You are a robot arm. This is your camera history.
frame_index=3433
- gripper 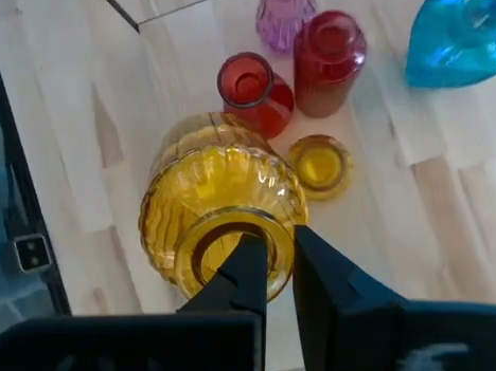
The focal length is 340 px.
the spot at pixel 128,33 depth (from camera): 43 cm
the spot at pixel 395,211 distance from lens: 38 cm
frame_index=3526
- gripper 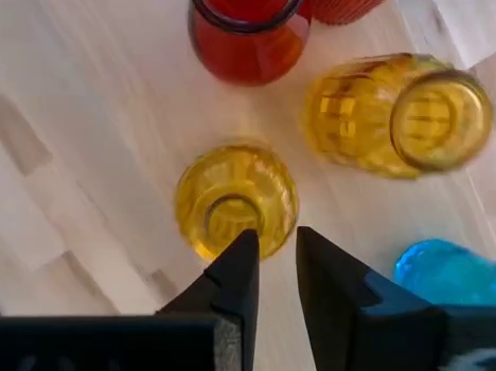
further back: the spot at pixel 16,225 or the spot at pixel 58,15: the spot at pixel 16,225
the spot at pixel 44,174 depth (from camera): 28 cm
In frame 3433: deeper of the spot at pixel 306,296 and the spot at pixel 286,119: the spot at pixel 286,119
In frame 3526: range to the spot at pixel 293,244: 25 cm
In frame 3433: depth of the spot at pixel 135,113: 43 cm
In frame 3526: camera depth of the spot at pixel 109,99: 23 cm
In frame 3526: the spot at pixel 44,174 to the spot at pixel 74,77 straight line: 8 cm
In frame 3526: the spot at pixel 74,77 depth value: 27 cm
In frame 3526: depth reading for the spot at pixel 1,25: 26 cm
